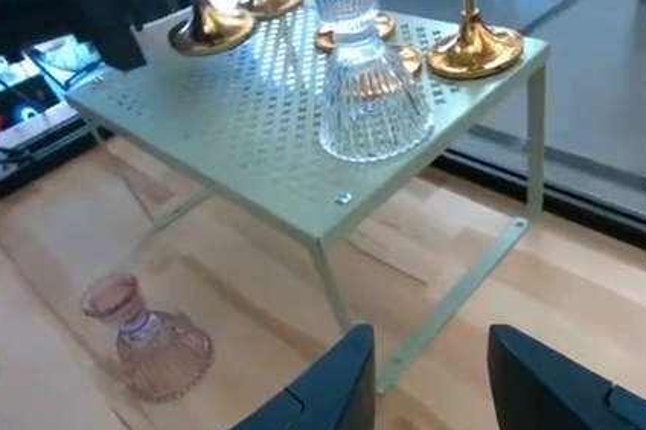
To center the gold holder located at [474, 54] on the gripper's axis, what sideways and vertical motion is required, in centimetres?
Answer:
right by 4.1cm, up by 7.3cm
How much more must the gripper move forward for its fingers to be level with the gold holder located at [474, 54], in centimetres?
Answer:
approximately 25.6cm
